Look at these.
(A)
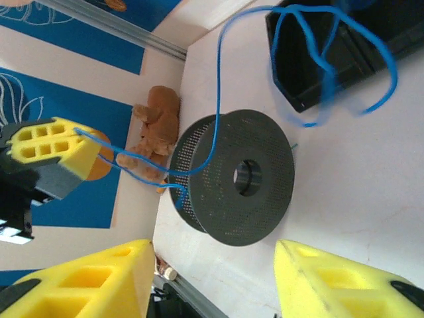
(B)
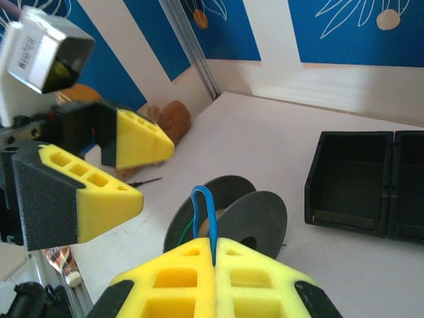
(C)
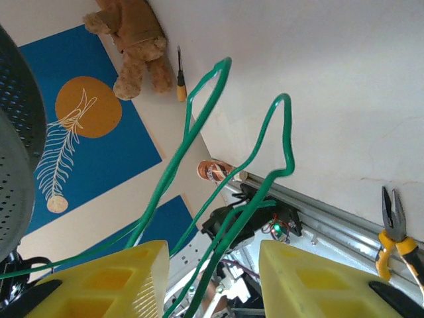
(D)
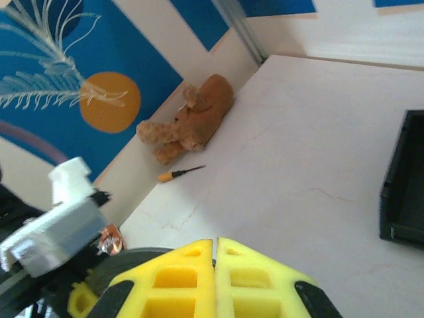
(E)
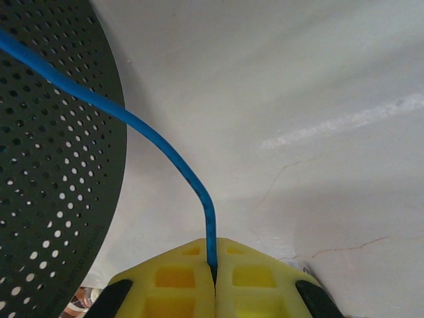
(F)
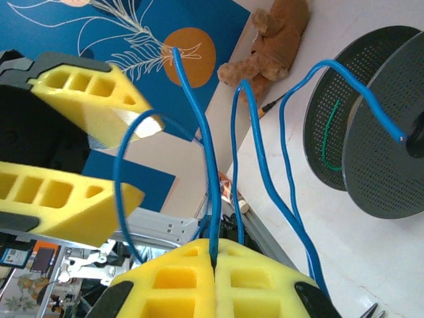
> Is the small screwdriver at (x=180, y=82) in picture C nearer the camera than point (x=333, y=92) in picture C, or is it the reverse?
Point (x=333, y=92) in picture C.
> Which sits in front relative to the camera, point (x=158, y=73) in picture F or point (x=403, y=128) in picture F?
Point (x=403, y=128) in picture F.
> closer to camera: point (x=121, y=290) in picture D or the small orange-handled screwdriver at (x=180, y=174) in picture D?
Point (x=121, y=290) in picture D.
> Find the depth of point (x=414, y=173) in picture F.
Approximately 26.9 centimeters.
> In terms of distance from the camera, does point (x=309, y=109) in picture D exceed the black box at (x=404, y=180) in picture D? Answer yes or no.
Yes.
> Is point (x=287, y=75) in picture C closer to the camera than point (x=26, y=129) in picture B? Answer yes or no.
No.
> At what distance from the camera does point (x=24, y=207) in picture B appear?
Approximately 13.6 centimeters.
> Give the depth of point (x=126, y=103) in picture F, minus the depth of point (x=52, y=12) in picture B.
-50.1 centimeters.
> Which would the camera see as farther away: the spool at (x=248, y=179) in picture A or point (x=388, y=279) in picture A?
The spool at (x=248, y=179) in picture A.
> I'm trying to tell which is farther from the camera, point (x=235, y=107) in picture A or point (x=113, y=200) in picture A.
Point (x=113, y=200) in picture A.
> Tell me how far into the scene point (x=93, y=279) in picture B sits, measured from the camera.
Approximately 59.9 centimeters.
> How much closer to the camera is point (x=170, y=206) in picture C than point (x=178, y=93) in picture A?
13.5 centimeters.
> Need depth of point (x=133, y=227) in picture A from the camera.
Approximately 88.7 centimeters.
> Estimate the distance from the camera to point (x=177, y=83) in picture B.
Approximately 89.9 centimeters.
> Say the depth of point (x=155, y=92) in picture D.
Approximately 73.4 centimeters.
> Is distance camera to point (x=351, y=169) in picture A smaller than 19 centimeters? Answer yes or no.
No.
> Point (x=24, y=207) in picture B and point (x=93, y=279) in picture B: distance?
Approximately 55.7 centimeters.
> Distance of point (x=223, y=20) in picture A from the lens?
Approximately 73.7 centimeters.
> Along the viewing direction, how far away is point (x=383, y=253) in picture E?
Approximately 14.4 centimeters.
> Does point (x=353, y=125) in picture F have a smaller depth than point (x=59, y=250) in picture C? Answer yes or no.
Yes.
